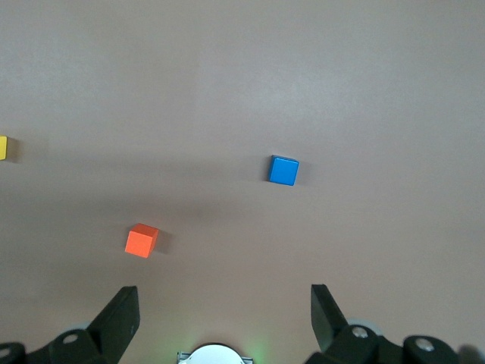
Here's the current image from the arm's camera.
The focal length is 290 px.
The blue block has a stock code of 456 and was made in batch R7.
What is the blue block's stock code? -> 456
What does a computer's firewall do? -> Filters network traffic
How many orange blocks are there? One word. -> One
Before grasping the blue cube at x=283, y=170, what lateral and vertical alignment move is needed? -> Roughly 93 mm to the right and 36 mm up.
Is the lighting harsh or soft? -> Soft, with faint shadows
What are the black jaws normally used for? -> Gripping and holding objects
